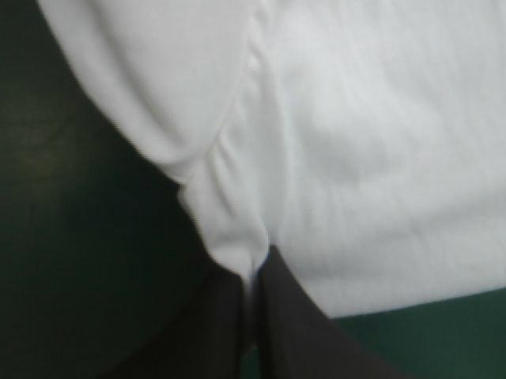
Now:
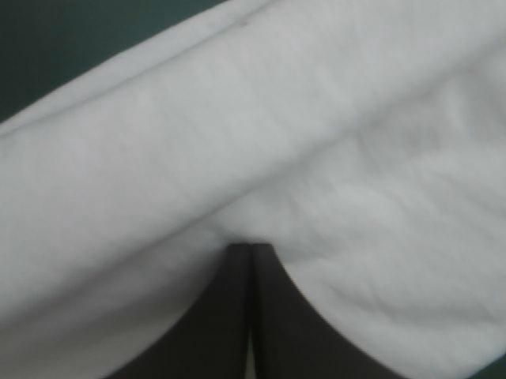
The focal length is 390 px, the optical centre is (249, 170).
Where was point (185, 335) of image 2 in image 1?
on the gripper
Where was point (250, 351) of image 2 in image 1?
on the gripper
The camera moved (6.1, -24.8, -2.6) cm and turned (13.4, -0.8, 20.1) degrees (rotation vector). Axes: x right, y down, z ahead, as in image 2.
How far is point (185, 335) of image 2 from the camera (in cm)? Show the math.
Match in image 1: it moves with the camera, so can't triangulate
Depth ≈ 7.1 cm
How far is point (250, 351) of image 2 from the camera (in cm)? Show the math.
Match in image 1: it moves with the camera, so can't triangulate
Depth ≈ 11.1 cm
